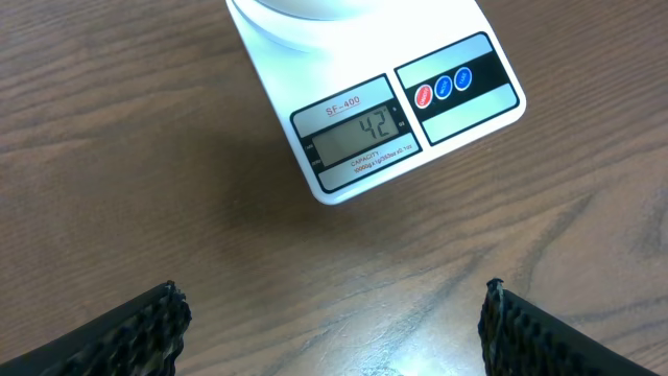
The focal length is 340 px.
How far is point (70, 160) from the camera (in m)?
0.23
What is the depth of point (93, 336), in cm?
6.7
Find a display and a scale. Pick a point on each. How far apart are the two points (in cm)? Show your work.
Display: at (367, 130), depth ~ 21.2 cm
Scale: at (388, 78), depth ~ 21.6 cm
Offset in the image plane ~ 3.6 cm
Depth offset = 21.6 - 21.2 = 0.4 cm
Straight-line distance = sqrt(offset in the image plane**2 + depth offset**2) = sqrt(3.6**2 + 0.4**2) = 3.6 cm
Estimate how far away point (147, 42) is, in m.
0.24
